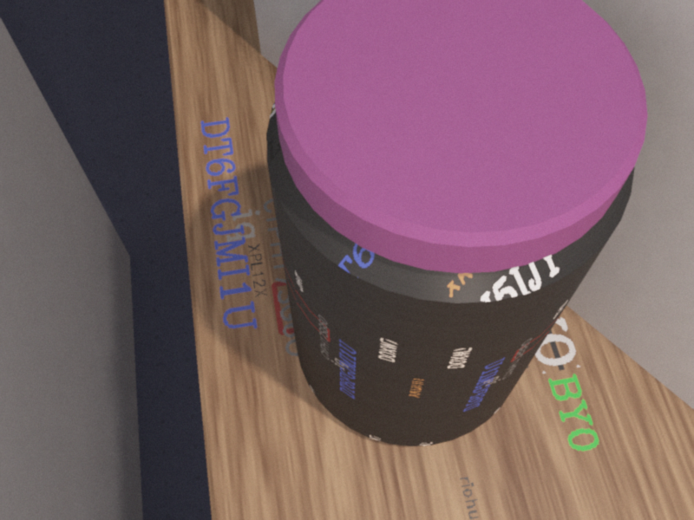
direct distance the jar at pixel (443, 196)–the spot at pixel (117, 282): 0.935 m.
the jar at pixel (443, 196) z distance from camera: 0.142 m.
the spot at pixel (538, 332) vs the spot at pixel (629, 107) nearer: The spot at pixel (629, 107).
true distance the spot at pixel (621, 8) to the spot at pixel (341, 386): 0.132 m.
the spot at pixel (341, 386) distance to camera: 0.228 m.
